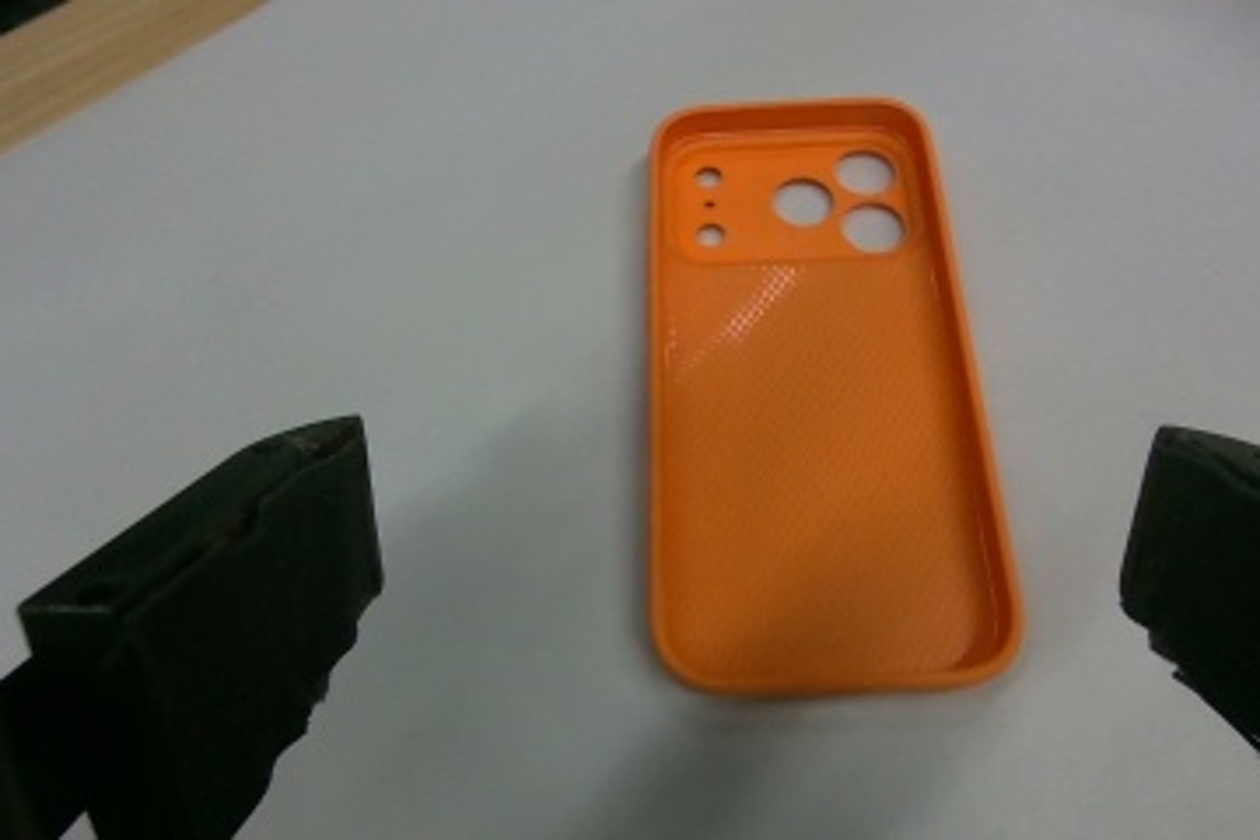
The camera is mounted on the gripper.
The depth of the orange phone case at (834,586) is 16.5 centimetres.
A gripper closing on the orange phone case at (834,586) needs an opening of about 7.6 centimetres.
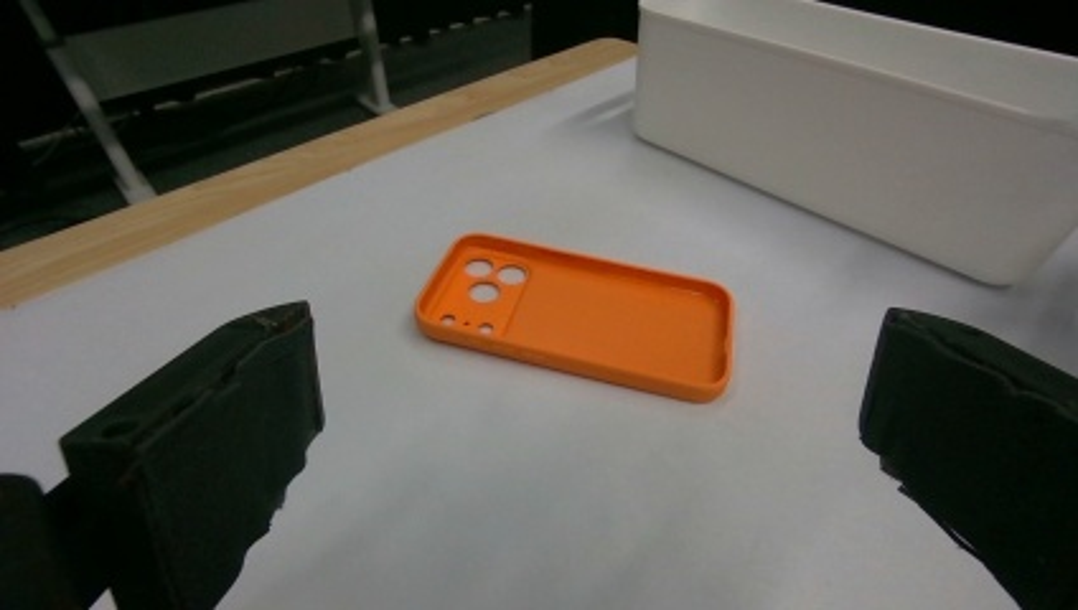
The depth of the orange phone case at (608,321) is 28.2 centimetres.
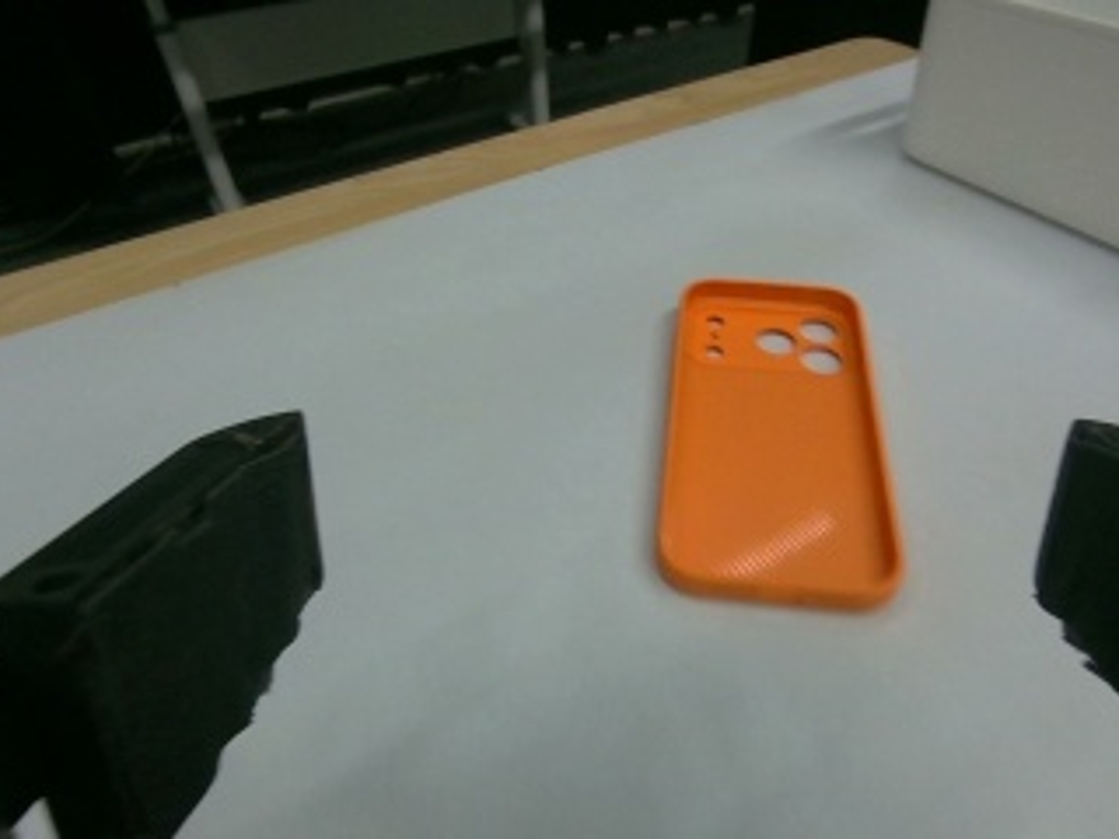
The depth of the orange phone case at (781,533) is 24.7 centimetres.
